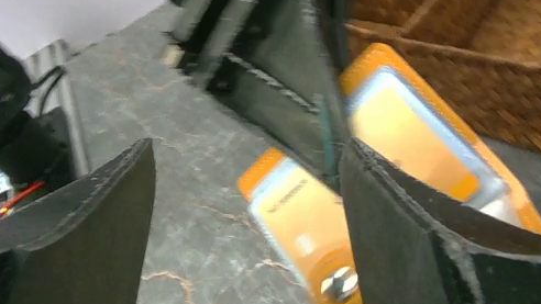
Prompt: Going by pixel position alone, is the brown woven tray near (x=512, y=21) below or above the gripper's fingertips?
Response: Above

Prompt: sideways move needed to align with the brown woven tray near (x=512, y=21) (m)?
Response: Right 0.228 m

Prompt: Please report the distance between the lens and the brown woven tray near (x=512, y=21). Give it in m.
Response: 0.412 m

